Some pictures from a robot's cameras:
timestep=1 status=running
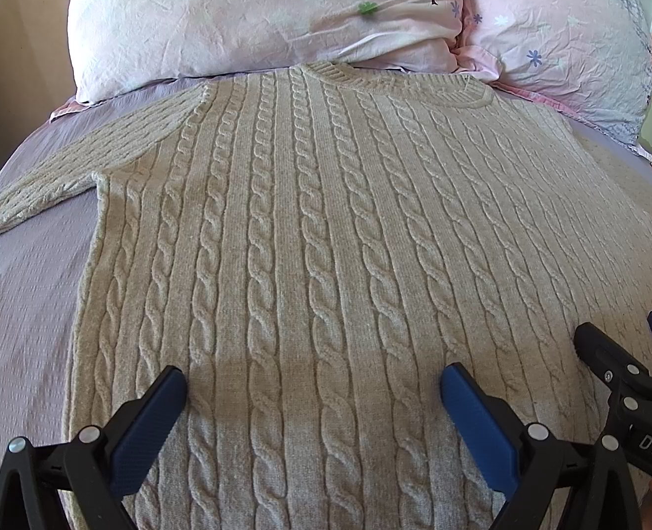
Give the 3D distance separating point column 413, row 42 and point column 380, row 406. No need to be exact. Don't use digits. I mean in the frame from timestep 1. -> thirty-eight centimetres
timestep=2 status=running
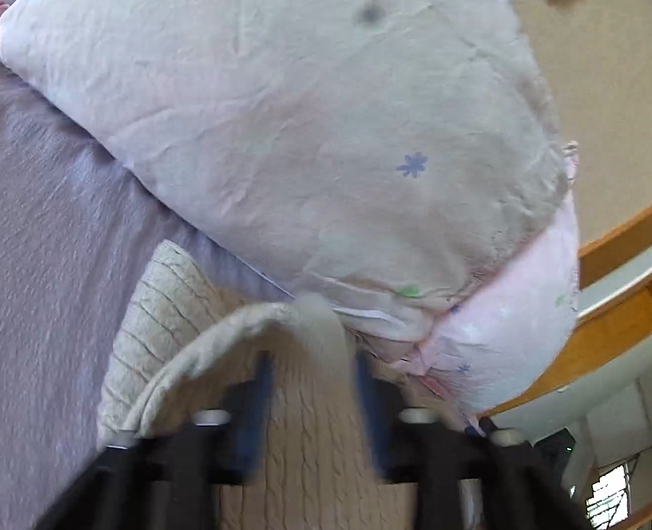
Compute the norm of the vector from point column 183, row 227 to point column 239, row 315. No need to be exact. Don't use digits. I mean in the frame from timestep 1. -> six centimetres
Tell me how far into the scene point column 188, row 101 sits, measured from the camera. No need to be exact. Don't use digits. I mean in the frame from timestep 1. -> twenty-four centimetres
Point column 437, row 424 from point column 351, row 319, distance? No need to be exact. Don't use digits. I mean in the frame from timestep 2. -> twenty centimetres
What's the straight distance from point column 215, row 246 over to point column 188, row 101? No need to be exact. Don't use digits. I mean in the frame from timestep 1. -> nineteen centimetres
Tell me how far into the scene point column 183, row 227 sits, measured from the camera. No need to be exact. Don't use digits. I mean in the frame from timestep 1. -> fifteen centimetres
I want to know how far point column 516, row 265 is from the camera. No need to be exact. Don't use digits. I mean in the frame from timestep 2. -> thirty-six centimetres
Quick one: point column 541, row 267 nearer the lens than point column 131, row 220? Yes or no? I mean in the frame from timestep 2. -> no
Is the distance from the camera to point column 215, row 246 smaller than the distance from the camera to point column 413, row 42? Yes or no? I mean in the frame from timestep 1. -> yes
